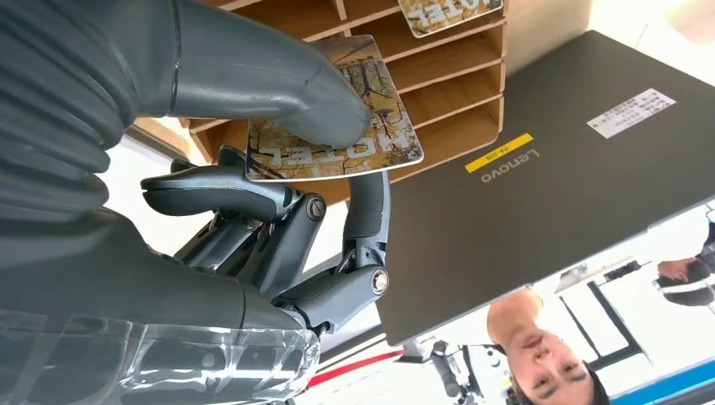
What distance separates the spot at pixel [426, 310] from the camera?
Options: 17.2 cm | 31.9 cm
31.9 cm
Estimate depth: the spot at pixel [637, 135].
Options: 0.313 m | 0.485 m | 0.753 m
0.313 m
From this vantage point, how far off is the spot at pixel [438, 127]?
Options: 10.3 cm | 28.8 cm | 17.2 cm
28.8 cm
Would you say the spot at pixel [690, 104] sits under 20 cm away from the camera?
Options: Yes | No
No
